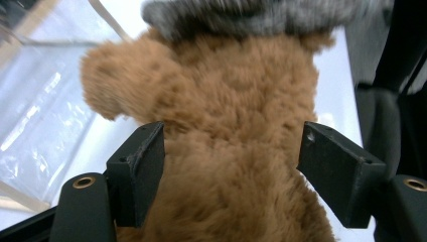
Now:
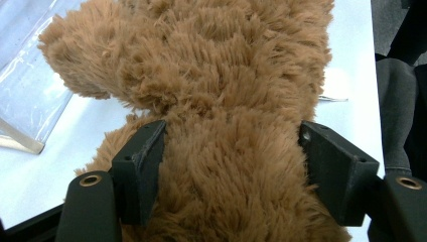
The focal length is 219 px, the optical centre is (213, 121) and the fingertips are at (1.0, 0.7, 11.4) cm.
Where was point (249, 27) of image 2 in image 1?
[227, 120]
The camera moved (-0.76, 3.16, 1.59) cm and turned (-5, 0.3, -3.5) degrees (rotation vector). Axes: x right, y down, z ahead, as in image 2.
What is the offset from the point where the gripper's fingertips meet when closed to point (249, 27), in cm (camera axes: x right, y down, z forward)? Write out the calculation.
Match in image 1: (227, 120)
Lens distortion: small
With the camera's turn undone = (227, 120) rotated by (5, -0.3, 3.5) degrees = (227, 102)
Shift in y = 102 - 27 = 75 px
Pixels from centre = 102 - 121 = -19 px
Depth = (focal length * move down - pixels from centre * move ahead) / shift = (219 * 3.16 - (-19) * 1.59) / 75 = (692.04 - (-30.21)) / 75 = 722.25 / 75 = 9.6 cm
Right of the camera = (x - centre x) * depth / focal length = (249 - 213) * 9.6 / 219 = 1.6 cm
Down from the camera = (y - centre y) * depth / focal length = (27 - 121) * 9.6 / 219 = -4.1 cm
From the fingertips = (right, down, depth) - fingertips = (1.6, -4.1, 9.6) - (1.0, 0.7, 11.4) = (0.6, -4.8, -1.8) cm
If I closed now, would that point be between the fingertips? no
